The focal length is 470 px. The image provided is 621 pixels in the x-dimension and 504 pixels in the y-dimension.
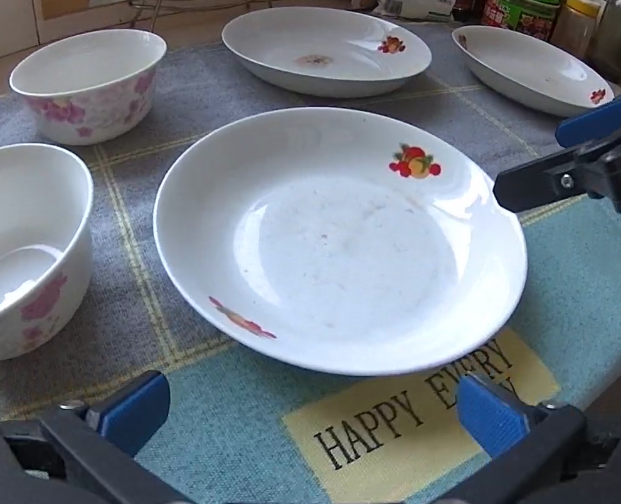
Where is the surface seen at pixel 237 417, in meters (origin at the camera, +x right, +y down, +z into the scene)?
(-0.029, 0.065, 0.175)

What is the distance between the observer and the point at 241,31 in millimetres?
385

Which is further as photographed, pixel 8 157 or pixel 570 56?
pixel 570 56

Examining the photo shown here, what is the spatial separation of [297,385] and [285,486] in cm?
4.4

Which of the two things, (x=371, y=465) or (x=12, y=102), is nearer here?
(x=371, y=465)

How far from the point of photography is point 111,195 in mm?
256

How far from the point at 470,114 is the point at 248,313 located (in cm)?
27.6

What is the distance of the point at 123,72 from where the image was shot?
314 millimetres

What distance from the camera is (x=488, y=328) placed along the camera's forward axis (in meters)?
0.178

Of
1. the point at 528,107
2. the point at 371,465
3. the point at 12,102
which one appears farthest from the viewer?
the point at 528,107

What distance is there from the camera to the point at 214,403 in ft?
0.585

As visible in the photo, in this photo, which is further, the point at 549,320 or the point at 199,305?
the point at 549,320

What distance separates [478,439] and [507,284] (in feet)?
0.329

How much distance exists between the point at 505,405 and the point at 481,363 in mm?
101

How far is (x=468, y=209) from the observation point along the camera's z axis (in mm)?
251

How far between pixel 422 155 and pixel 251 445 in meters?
0.191

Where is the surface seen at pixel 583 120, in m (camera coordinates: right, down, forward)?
(0.162, -0.080, 0.236)

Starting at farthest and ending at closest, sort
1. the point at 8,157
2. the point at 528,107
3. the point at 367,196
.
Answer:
the point at 528,107
the point at 367,196
the point at 8,157

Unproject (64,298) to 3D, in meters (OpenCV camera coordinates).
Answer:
(-0.098, 0.018, 0.167)

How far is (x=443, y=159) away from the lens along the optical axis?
26.6 centimetres

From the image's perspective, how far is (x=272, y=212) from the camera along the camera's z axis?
0.819ft

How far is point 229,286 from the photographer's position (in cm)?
20.8

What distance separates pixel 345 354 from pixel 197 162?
0.128 metres
